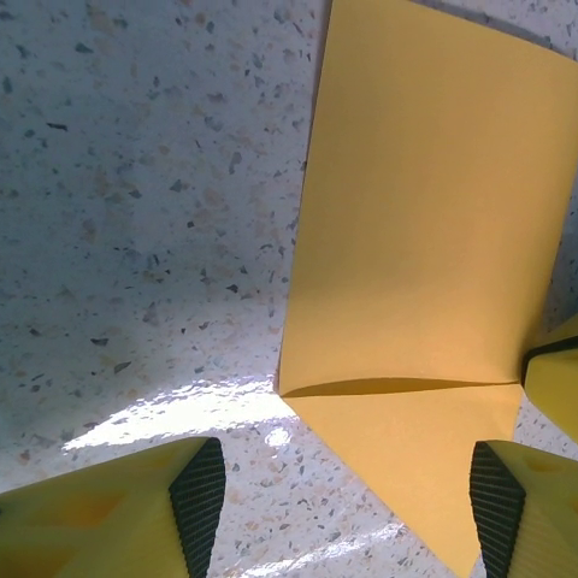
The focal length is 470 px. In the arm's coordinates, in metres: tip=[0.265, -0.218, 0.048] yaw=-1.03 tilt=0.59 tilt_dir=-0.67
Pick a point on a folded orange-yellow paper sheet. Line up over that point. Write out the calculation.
Folded orange-yellow paper sheet: pixel (437, 217)
Spot straight below the gripper: (270, 384)
Error right in the image ~ 0.053 m
Error up in the image ~ 0.040 m
Image right, in the arm's axes = (cos(yaw), sin(yaw)) = (cos(-1.03), sin(-1.03)) = (0.515, -0.857)
Image up, in the arm's axes = (-sin(yaw), cos(yaw)) = (0.857, 0.515)
Move = error right * image right + error up * image up = 0.053 * (0.515, -0.857) + 0.040 * (0.857, 0.515) = (0.062, -0.025) m
Goal = tip + move = (0.265, -0.218) + (0.062, -0.025) = (0.327, -0.243) m
Distance to move = sqrt(0.062**2 + (-0.025)**2) = 0.067 m
Lined up before moving (within 0.02 m)? 0.067 >= 0.02, so no
